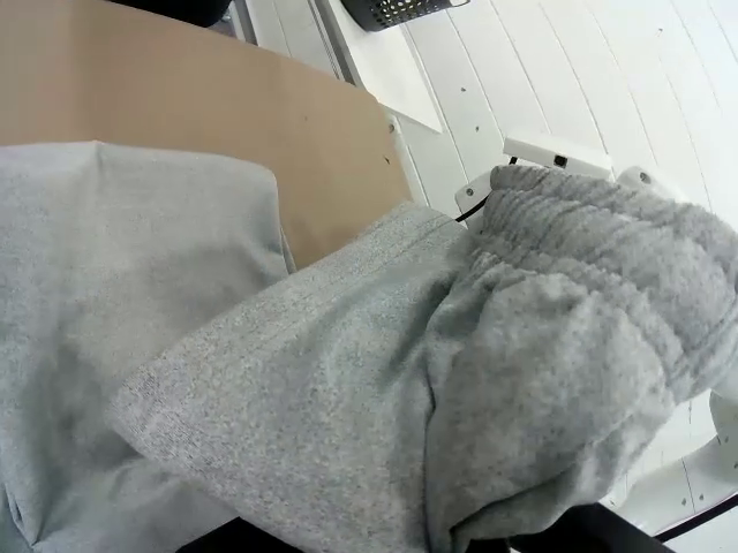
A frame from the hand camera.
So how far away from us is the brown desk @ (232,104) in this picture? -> 36.2 cm
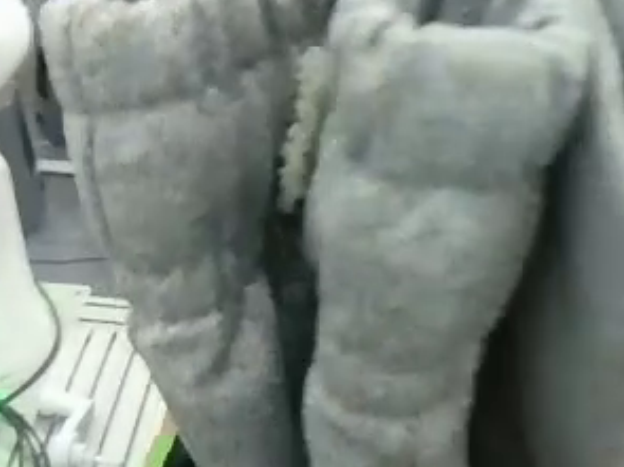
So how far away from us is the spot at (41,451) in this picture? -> 70.3 cm
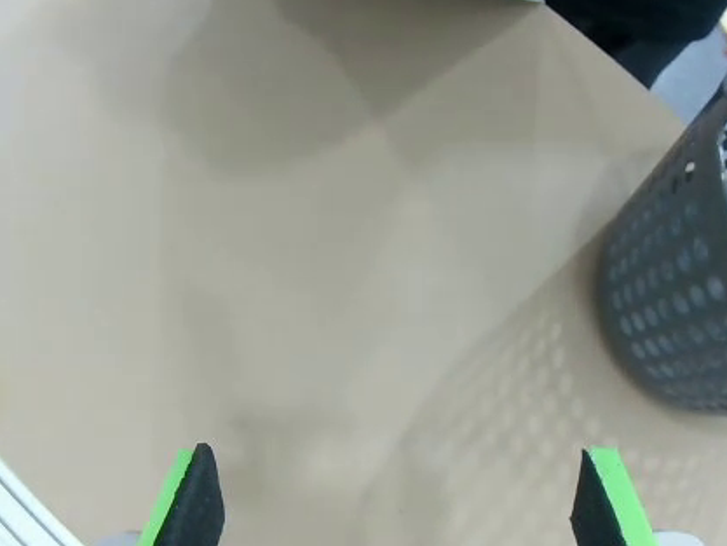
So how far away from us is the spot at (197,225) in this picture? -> 45.5 cm
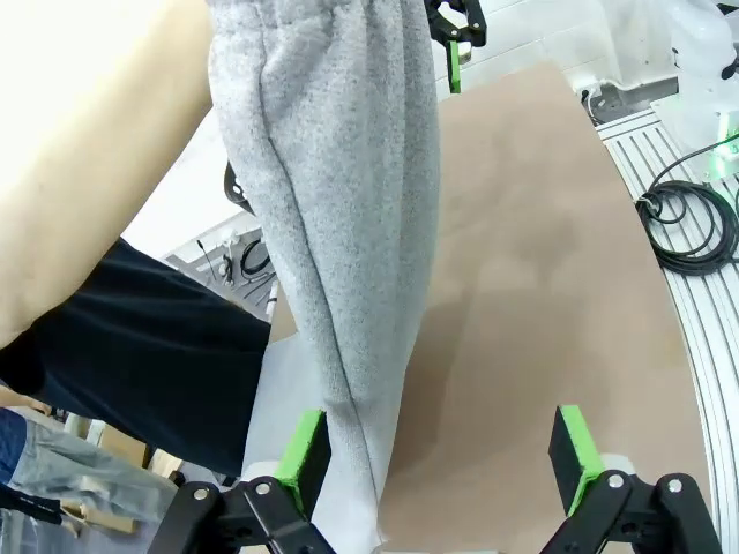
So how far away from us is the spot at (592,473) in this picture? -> 8.5 cm
